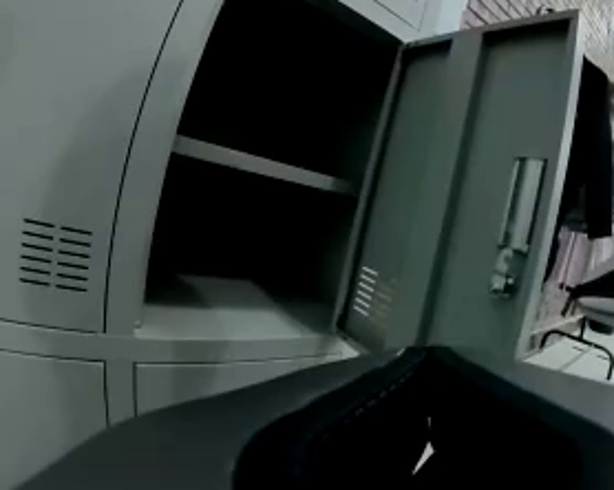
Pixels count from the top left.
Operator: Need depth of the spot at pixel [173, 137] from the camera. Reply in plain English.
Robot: It's 0.325 m away.
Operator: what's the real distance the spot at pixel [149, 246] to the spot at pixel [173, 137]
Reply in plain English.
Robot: Around 0.104 m.
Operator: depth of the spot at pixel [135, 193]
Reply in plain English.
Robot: Estimated at 0.324 m.
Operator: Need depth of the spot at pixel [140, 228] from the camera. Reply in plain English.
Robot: Estimated at 0.332 m.
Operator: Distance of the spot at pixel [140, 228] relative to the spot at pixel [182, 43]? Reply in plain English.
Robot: Roughly 0.177 m in a straight line.
